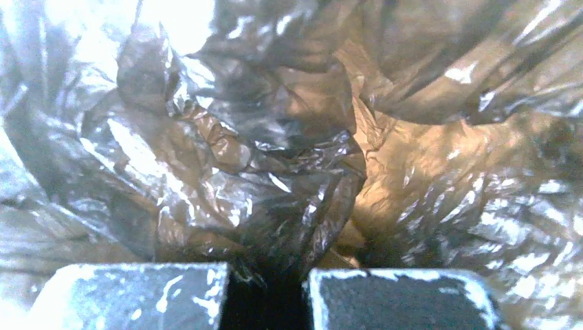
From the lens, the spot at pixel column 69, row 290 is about 1.3 inches away.
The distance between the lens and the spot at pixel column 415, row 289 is 1.3 inches.
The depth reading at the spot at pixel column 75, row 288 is 1.3 inches.
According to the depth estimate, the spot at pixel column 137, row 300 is 1.2 inches from the camera.
